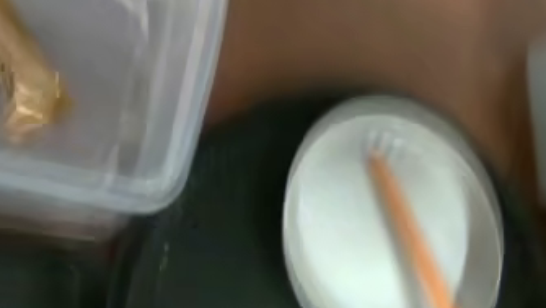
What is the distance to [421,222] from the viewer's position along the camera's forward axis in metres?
0.404

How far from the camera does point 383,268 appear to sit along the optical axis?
1.241 feet

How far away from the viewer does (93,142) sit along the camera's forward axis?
32.5 cm

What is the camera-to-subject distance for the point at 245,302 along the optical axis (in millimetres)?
334

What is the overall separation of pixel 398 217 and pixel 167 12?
219 mm

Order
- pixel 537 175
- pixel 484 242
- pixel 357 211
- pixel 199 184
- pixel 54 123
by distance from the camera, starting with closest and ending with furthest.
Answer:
pixel 54 123 → pixel 199 184 → pixel 357 211 → pixel 484 242 → pixel 537 175

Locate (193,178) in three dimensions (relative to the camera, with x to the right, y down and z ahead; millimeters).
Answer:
(-50, 16, 342)

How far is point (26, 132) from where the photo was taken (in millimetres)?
311

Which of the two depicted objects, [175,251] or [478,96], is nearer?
[175,251]

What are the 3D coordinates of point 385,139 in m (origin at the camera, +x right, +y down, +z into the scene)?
(0.088, -0.011, 0.409)

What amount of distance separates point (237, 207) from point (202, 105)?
116 millimetres

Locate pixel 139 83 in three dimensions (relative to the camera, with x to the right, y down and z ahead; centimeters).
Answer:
(-8.6, -4.5, 34.9)

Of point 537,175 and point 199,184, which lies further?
point 537,175

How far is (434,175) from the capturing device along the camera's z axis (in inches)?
16.59

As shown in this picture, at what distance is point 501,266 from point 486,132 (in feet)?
0.435

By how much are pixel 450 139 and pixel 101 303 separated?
0.927ft

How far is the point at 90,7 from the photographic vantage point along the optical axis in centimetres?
35.3

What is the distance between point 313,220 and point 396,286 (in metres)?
0.080

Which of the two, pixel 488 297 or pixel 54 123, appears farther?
pixel 488 297

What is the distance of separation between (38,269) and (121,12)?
0.567 ft

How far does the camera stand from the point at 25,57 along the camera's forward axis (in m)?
0.296

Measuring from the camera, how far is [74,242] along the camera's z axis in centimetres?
30.3

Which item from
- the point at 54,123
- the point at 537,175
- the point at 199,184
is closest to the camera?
the point at 54,123
